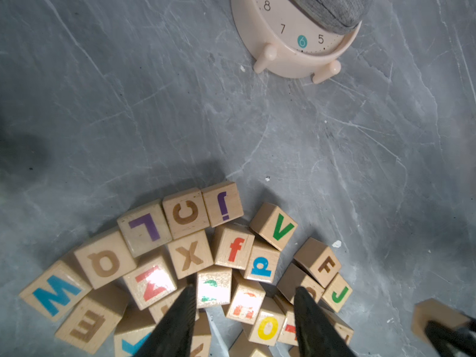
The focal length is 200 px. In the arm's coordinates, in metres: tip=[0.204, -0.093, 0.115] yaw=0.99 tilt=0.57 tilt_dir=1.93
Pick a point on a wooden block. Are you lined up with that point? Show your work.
Wooden block: at (272, 224)
Where the gripper would land: (214, 245)
Error right in the picture ≈ 0.051 m
Error up in the picture ≈ 0.013 m
Picture right, in the arm's axes = (cos(yaw), sin(yaw)) = (cos(0.99), sin(0.99)) = (0.549, 0.836)
Picture up, in the arm's axes = (-sin(yaw), cos(yaw)) = (-0.836, 0.549)
Move = error right × picture right + error up × picture up = 0.051 × (0.549, 0.836) + 0.013 × (-0.836, 0.549) = (0.017, 0.050) m
Target = tip + move = (0.204, -0.093) + (0.017, 0.050) = (0.221, -0.043) m
Distance to move = √(0.017² + 0.050²) = 0.053 m
Lined up (within 0.02 m)? 0.053 ≥ 0.02, so no
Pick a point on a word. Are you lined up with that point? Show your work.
Word: at (57, 283)
Where the gripper would land: (214, 245)
Error right in the picture ≈ -0.104 m
Error up in the picture ≈ -0.012 m
Picture right, in the arm's axes = (cos(yaw), sin(yaw)) = (cos(0.99), sin(0.99)) = (0.549, 0.836)
Picture up, in the arm's axes = (-sin(yaw), cos(yaw)) = (-0.836, 0.549)
Move = error right × picture right + error up × picture up = -0.104 × (0.549, 0.836) + (-0.012) × (-0.836, 0.549) = (-0.047, -0.094) m
Target = tip + move = (0.204, -0.093) + (-0.047, -0.094) = (0.157, -0.187) m
Distance to move = √((-0.047)² + (-0.094)²) = 0.105 m
Lined up (within 0.02 m)? 0.105 ≥ 0.02, so no
